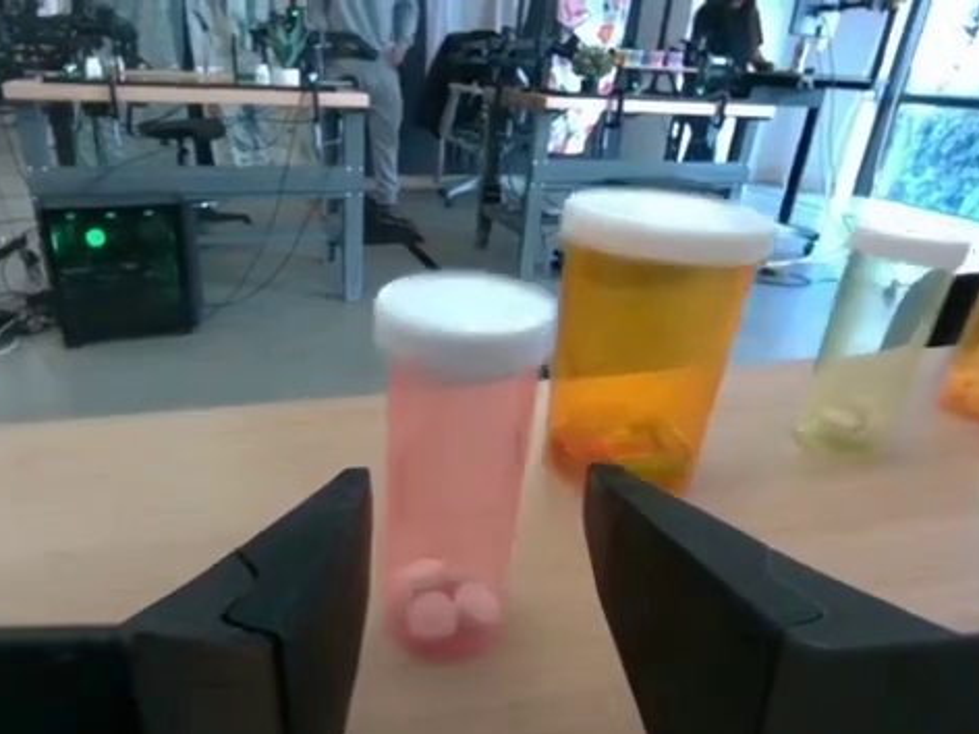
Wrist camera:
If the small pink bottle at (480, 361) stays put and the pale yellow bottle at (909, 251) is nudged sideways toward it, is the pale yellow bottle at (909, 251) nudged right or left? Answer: Left.
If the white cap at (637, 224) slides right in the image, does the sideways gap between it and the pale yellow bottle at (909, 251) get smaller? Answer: Yes.
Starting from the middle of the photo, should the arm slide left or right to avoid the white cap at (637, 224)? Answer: Left.
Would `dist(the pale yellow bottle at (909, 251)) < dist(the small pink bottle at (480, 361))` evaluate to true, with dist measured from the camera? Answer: No.
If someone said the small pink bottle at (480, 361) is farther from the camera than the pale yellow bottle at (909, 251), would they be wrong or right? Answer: Wrong.
